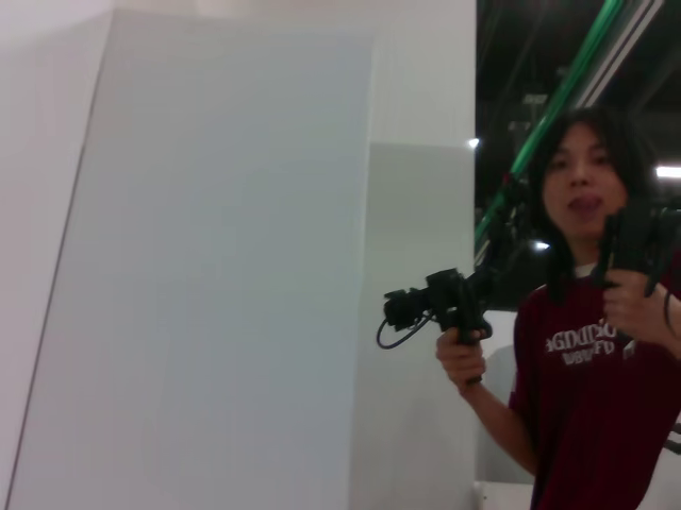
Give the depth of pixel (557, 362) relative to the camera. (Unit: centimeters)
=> Maybe 114.0 cm.
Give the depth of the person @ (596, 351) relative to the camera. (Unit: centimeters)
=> Maybe 109.0 cm.
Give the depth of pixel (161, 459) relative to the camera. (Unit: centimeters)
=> Maybe 77.7 cm.
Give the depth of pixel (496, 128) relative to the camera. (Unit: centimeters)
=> Maybe 465.2 cm.
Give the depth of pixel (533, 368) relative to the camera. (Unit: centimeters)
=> Maybe 118.8 cm.
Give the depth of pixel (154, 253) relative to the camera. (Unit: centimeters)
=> Maybe 85.3 cm.
